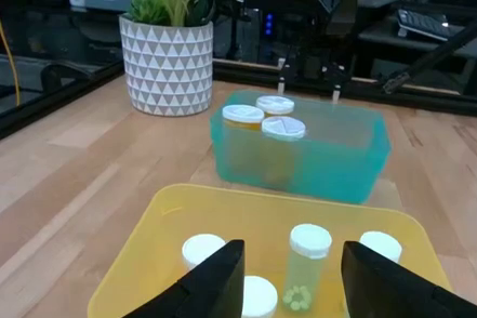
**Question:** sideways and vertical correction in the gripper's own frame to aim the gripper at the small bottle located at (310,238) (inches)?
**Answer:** You'd move 0.8in to the right and 1.8in down.

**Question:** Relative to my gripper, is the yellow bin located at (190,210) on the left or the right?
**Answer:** I'd say left.

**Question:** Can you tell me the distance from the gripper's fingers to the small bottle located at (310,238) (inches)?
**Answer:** About 4.7in straight-line.

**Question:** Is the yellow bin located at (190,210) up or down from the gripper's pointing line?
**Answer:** It's down.

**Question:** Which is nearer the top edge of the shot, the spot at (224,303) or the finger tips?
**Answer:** The finger tips are nearer the top of the shot than the spot at (224,303).

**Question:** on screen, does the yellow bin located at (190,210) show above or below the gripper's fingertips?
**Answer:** The yellow bin located at (190,210) appears above the gripper's fingertips in the picture.

